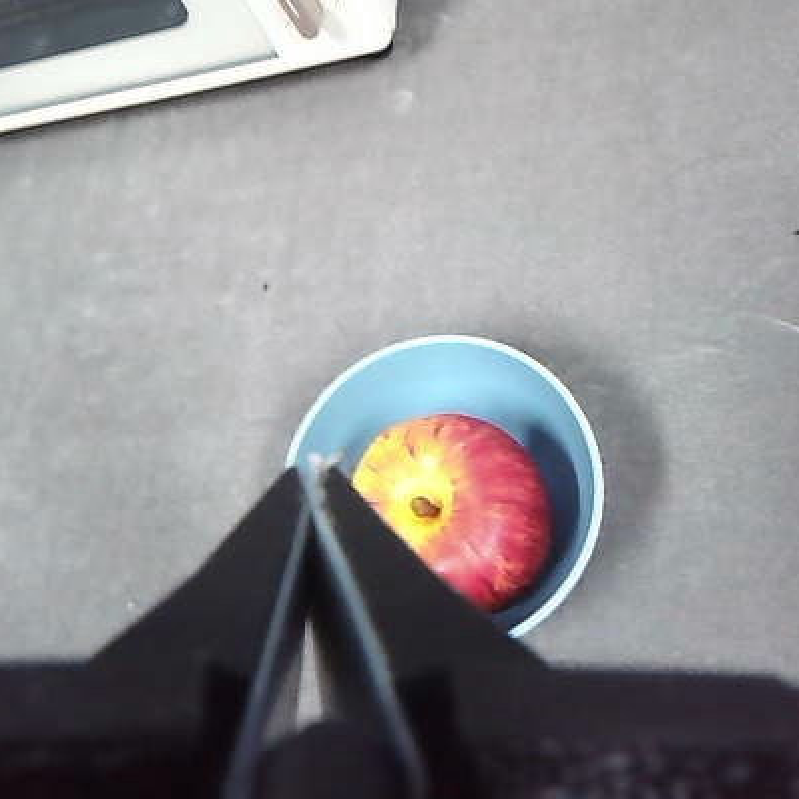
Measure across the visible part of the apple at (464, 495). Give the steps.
Physical size ≈ 7.3 cm
Edge pixels: (393, 424), (541, 571)
Size in pixels = √((541 - 393)² + (571 - 424)²) = 209 px
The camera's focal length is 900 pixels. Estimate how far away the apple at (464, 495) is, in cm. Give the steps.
Distance from the camera = focal length × physical size / size in pixels = 900 × 7.3 / 209 = 31.4 cm
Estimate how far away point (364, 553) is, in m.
0.100
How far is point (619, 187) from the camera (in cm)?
42.3
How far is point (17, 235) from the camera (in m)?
0.562
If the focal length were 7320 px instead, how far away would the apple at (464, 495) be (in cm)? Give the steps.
Distance from the camera = focal length × physical size / size in pixels = 7320 × 7.3 / 209 = 255.7 cm
